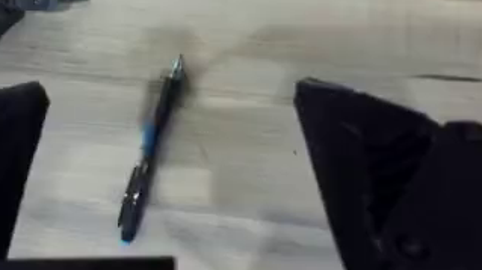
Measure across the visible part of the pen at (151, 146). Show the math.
Actual span: about 14.5 cm
Endpoints: (122, 239), (181, 55)
Apparent span = sqrt((181 - 122)^2 + (239 - 55)^2) = 193 px
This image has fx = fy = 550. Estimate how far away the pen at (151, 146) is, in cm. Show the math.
Depth = focal length * actual span / apparent span = 550 * 14.5 / 193 = 41.3 cm
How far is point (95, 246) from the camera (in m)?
0.424
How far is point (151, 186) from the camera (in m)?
0.420
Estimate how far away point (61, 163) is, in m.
0.427
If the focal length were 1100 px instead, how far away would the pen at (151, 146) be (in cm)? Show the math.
Depth = focal length * actual span / apparent span = 1100 * 14.5 / 193 = 82.6 cm
